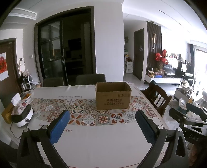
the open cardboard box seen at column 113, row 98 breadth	22.6 cm
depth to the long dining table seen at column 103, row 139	34.3 cm
